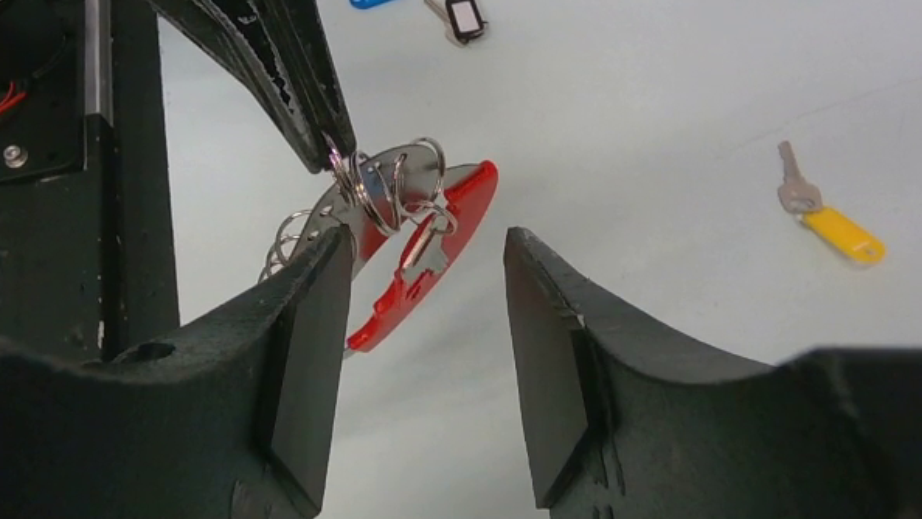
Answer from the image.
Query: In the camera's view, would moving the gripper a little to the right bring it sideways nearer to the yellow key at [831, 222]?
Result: Yes.
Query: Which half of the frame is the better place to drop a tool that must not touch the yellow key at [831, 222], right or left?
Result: Left.
